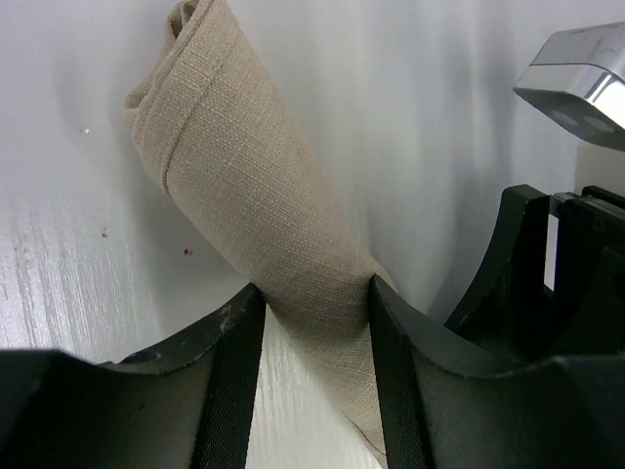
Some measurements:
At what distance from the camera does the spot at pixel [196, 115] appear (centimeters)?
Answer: roughly 11.3 cm
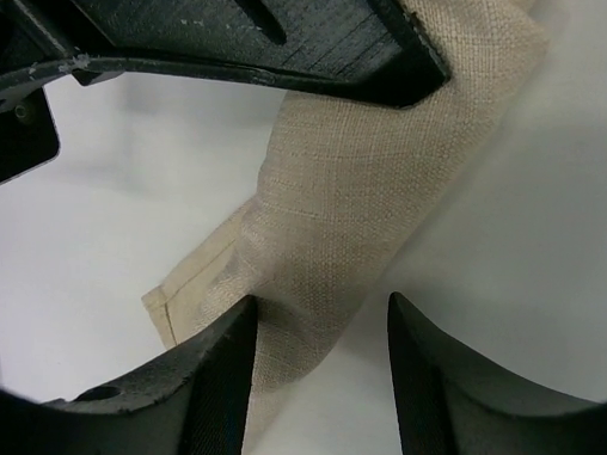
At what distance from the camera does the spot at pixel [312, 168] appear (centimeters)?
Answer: roughly 11.7 cm
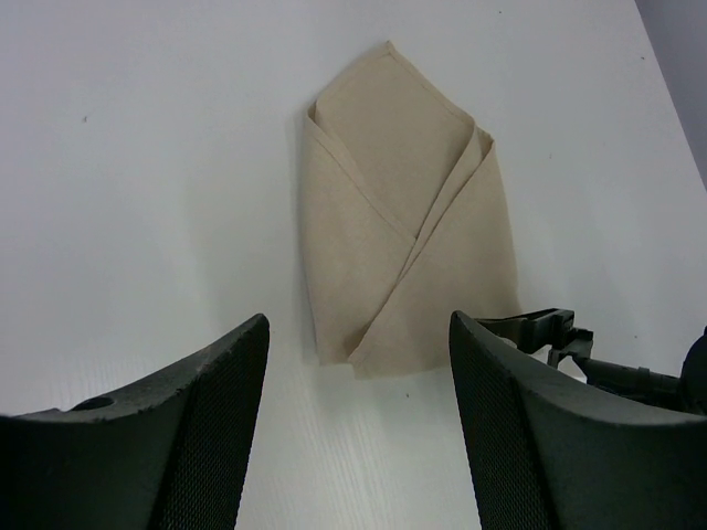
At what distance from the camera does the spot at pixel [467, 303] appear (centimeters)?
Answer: roughly 44.1 cm
